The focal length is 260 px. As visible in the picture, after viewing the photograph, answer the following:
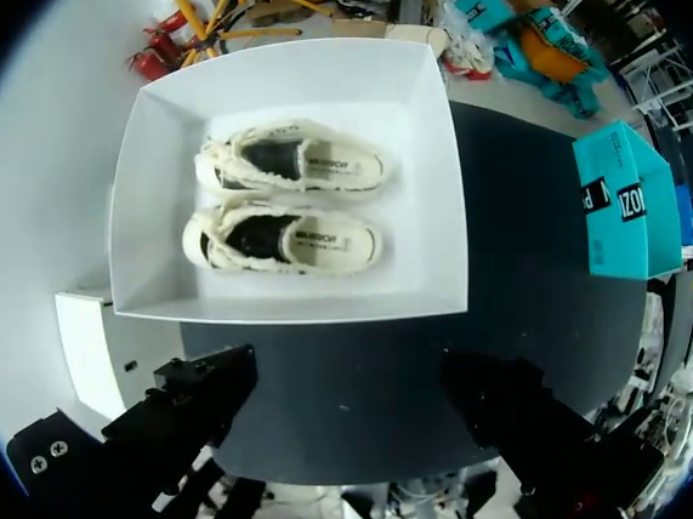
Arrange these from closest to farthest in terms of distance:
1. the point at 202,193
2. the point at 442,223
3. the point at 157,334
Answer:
1. the point at 442,223
2. the point at 202,193
3. the point at 157,334

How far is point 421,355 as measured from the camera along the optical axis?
13.67 inches

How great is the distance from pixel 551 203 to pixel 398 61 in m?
0.357

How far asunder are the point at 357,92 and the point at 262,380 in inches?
17.51

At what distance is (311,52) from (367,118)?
139mm

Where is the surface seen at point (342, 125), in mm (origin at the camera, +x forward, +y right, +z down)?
(338, -5, -195)

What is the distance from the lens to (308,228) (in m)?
0.299

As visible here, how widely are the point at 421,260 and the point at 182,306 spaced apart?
0.319m

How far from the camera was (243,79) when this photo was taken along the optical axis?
0.253 m

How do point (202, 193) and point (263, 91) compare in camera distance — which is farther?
point (202, 193)

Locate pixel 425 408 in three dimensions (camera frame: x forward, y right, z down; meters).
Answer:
(0.348, 0.126, 0.238)

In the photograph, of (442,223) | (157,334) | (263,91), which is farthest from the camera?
(157,334)

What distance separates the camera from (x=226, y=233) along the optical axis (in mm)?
270

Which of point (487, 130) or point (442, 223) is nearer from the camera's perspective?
point (442, 223)

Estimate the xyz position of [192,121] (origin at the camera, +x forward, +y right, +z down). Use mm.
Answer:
(313, -246, -220)

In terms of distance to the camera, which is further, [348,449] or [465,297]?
[348,449]

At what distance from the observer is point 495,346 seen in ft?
1.144

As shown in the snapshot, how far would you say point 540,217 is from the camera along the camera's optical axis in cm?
34.8

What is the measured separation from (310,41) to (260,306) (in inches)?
12.15

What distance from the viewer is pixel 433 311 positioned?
21.4 centimetres

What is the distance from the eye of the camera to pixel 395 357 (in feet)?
1.138

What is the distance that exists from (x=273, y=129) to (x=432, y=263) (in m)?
0.253

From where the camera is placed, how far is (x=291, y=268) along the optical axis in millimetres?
283
